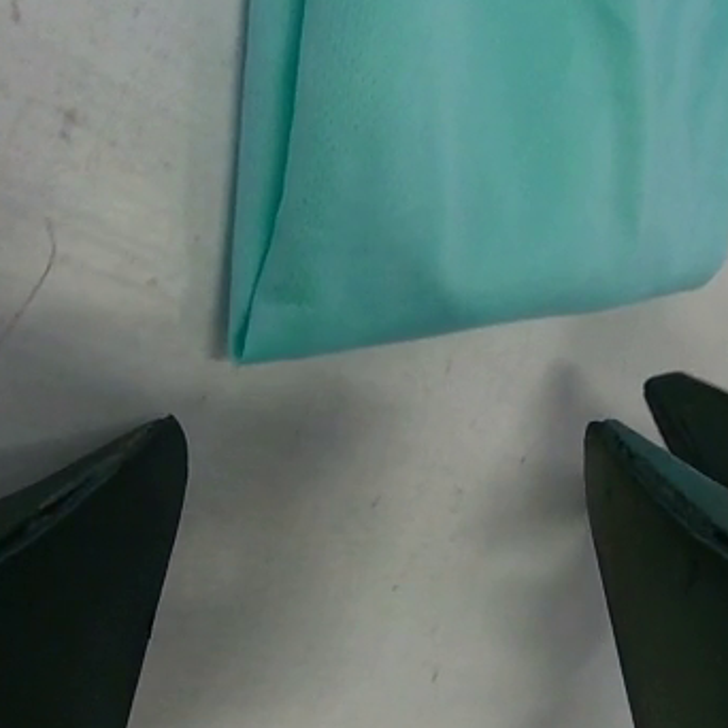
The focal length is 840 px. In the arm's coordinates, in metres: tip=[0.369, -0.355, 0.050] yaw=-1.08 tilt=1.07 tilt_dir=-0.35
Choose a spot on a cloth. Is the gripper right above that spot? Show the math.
Cloth: at (492, 105)
Spot straight below the gripper: (257, 396)
Gap right in the image ≈ 0.051 m
Gap up in the image ≈ 0.058 m
Image right, in the arm's axes = (cos(yaw), sin(yaw)) = (cos(-1.08), sin(-1.08)) = (0.471, -0.882)
Image up, in the arm's axes = (-sin(yaw), cos(yaw)) = (0.882, 0.471)
Move = gap right * image right + gap up * image up = 0.051 * (0.471, -0.882) + 0.058 * (0.882, 0.471) = (0.075, -0.018) m
Target = tip + move = (0.369, -0.355) + (0.075, -0.018) = (0.444, -0.373) m
Length of the move = sqrt(0.075^2 + (-0.018)^2) = 0.077 m
Lined up (within 0.02 m)? 0.077 >= 0.02, so no
